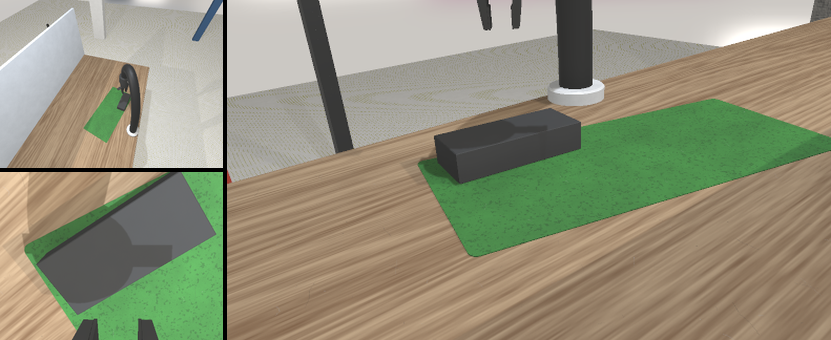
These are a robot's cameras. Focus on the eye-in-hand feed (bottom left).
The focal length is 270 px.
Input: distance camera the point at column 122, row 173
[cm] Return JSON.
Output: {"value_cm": 26}
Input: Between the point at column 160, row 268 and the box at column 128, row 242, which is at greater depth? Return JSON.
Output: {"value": "point at column 160, row 268"}
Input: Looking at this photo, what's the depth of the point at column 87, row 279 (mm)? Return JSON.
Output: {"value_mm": 264}
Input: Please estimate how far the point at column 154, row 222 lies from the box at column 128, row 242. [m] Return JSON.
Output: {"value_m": 0.03}
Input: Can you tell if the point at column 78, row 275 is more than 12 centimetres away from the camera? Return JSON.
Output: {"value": true}
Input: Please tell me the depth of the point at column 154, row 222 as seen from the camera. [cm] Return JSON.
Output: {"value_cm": 24}
